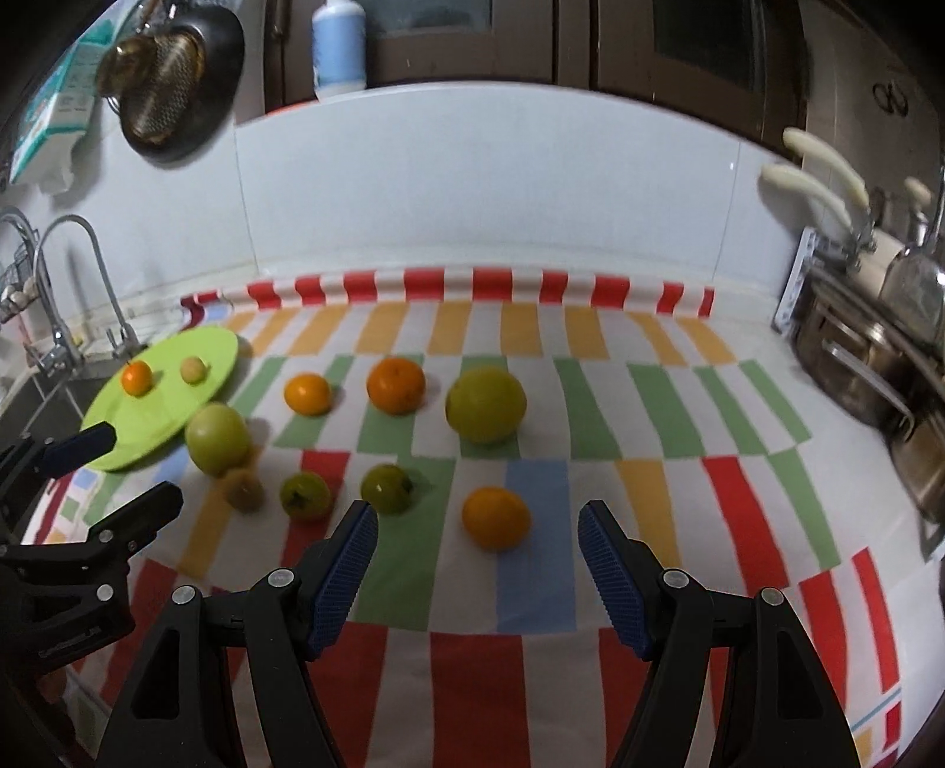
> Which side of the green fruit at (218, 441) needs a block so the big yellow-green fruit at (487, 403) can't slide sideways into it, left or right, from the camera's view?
Right
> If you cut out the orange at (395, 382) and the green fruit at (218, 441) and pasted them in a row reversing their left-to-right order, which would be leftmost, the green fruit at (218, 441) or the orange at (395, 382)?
The orange
